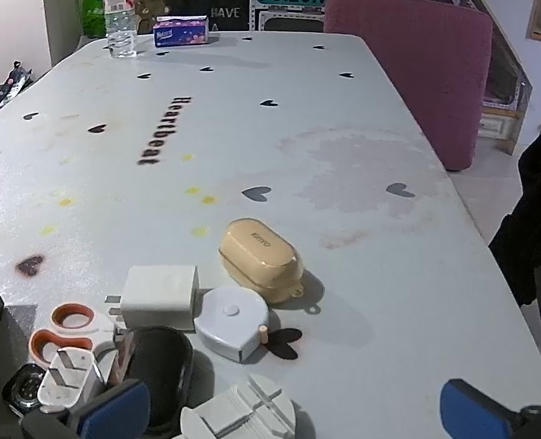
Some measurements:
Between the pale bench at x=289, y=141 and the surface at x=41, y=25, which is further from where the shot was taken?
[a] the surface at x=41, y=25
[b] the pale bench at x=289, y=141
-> a
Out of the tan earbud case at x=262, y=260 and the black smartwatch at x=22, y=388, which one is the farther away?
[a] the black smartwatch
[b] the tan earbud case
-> b
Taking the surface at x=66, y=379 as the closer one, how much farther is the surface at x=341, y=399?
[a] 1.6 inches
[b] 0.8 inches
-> a
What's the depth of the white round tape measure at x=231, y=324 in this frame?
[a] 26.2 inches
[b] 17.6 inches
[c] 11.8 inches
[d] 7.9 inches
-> c
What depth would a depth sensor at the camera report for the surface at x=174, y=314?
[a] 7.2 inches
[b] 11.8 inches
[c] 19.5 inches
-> b
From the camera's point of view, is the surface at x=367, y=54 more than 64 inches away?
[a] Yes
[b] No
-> b
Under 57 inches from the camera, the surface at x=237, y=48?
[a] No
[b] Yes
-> b
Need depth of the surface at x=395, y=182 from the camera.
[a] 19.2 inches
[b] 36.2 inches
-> a
